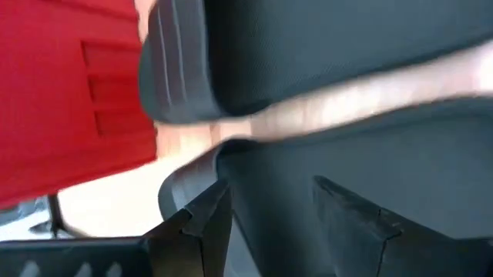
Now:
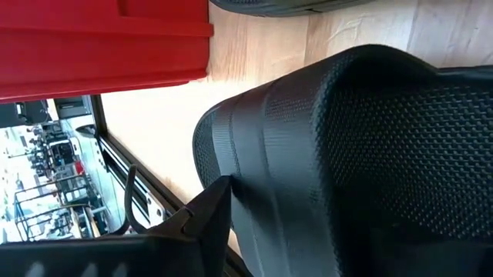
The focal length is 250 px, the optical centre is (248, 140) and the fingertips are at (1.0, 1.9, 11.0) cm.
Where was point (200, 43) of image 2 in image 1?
[149, 140]
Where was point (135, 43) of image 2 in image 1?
[107, 150]
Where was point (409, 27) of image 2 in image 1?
[250, 126]
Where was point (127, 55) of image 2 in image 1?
[102, 157]
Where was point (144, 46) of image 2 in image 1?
[113, 150]
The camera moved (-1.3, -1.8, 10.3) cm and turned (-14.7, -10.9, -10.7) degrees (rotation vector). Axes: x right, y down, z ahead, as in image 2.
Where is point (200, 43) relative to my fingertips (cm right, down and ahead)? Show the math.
Same point in image 1: (149, 140)
Lens distortion: small
Without the rotation = (149, 140) rotated by (14.7, 10.9, 10.7) degrees = (205, 62)
Parallax in y = 62 - 43 = 19 px
Pixels from centre = 62 - 140 = -78 px
Depth = (focal length · move down - pixels from centre · move ahead) / parallax = (250 · (-1.8) - (-78) · 10.3) / 19 = (-450 - (-803.4)) / 19 = 353.4 / 19 = 18.6 cm
Right of the camera = (x - centre x) · depth / focal length = (200 - 248) · 18.6 / 250 = -3.6 cm
Down from the camera = (y - centre y) · depth / focal length = (43 - 140) · 18.6 / 250 = -7.2 cm
From the fingertips = (right, down, depth) - fingertips = (-3.6, -7.2, 18.6) - (1.0, 1.9, 11.0) = (-4.6, -9.1, 7.6) cm
Is that point where the fingertips would close? no
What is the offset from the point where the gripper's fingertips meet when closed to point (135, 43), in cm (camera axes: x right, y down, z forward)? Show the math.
Same point in image 1: (107, 150)
Lens distortion: small
Without the rotation = (107, 150) rotated by (14.7, 10.9, 10.7) degrees = (167, 66)
Parallax in x = 167 - 135 = 32 px
Pixels from centre = 167 - 248 = -81 px
Depth = (focal length · move right - pixels from centre · move ahead) / parallax = (250 · (-1.3) - (-81) · 10.3) / 32 = (-325 - (-834.3)) / 32 = 509.3 / 32 = 15.9 cm
Right of the camera = (x - centre x) · depth / focal length = (135 - 248) · 15.9 / 250 = -7.2 cm
Down from the camera = (y - centre y) · depth / focal length = (43 - 140) · 15.9 / 250 = -6.2 cm
From the fingertips = (right, down, depth) - fingertips = (-7.2, -6.2, 15.9) - (1.0, 1.9, 11.0) = (-8.2, -8.1, 4.9) cm
Is that point where the fingertips would close? no
